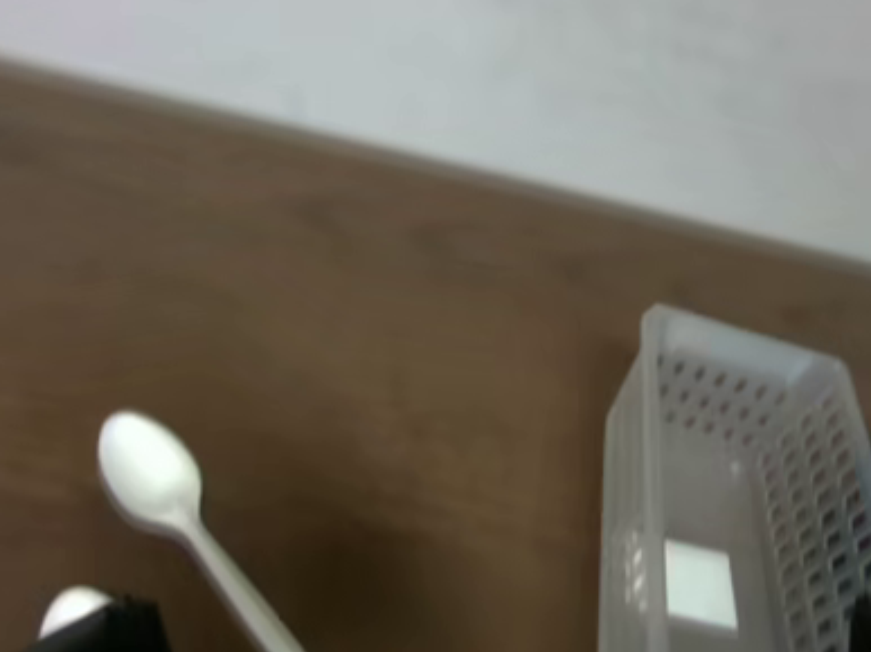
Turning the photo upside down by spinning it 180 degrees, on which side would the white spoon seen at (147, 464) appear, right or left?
right

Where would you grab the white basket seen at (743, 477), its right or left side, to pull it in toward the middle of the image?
left

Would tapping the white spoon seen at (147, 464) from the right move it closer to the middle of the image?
no

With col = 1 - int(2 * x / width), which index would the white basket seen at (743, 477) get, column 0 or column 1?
column 0

